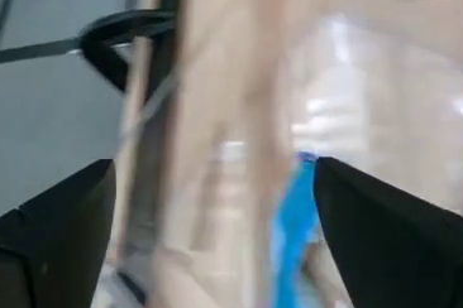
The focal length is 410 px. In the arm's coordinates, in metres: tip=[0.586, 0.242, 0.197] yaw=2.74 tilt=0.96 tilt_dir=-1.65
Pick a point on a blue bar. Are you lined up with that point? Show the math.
Blue bar: at (291, 242)
Where the gripper would land if lowered straight down: (321, 276)
Gap right in the picture ≈ -0.012 m
Gap up in the picture ≈ 0.019 m
Picture right, in the arm's axes = (cos(yaw), sin(yaw)) = (cos(2.74), sin(2.74)) = (-0.920, 0.391)
Picture up, in the arm's axes = (-sin(yaw), cos(yaw)) = (-0.391, -0.920)
Move = gap right × picture right + gap up × picture up = -0.012 × (-0.920, 0.391) + 0.019 × (-0.391, -0.920) = (0.004, -0.022) m
Goal = tip + move = (0.586, 0.242) + (0.004, -0.022) = (0.590, 0.220) m
Length of the move = √(0.004² + (-0.022)²) = 0.022 m
Lined up (within 0.02 m)? 0.022 ≥ 0.02, so no
